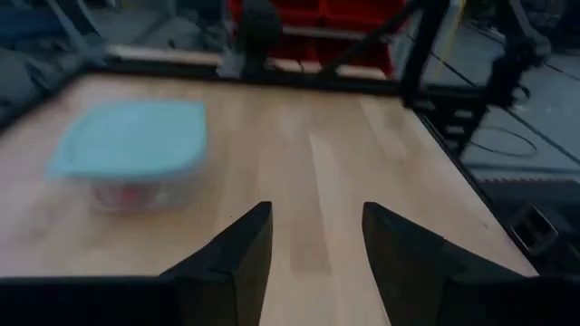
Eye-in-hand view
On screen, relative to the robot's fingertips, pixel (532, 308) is lower.
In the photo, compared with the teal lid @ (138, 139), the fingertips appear lower.
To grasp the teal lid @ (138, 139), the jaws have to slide left.
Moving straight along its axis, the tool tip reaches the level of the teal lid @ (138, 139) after 9 in.
